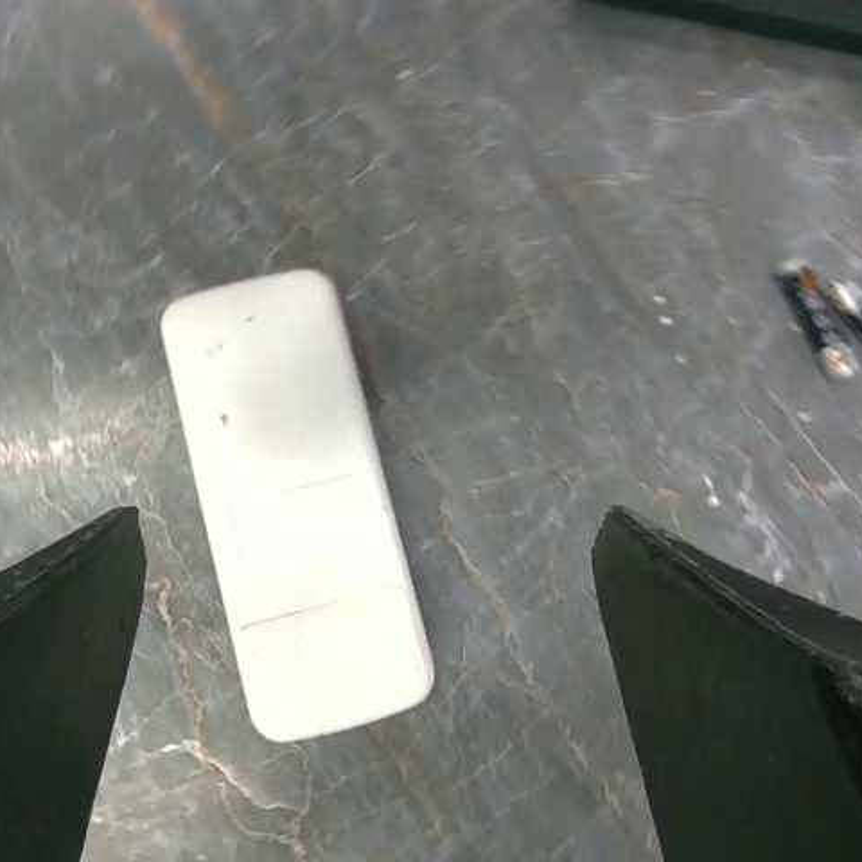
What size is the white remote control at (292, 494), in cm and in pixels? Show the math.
Actual span ≈ 13.2 cm
Edge pixels: (239, 281), (350, 726)
Span in the image = sqrt((350 - 239)^2 + (726 - 281)^2) = 459 px
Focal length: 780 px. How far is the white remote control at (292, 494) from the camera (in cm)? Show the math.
Depth = focal length * actual span / span in the image = 780 * 13.2 / 459 = 22.4 cm
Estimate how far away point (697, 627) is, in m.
0.101
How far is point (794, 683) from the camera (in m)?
0.078
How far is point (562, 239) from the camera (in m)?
0.260
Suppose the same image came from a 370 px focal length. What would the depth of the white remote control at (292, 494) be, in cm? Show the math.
Depth = focal length * actual span / span in the image = 370 * 13.2 / 459 = 10.6 cm
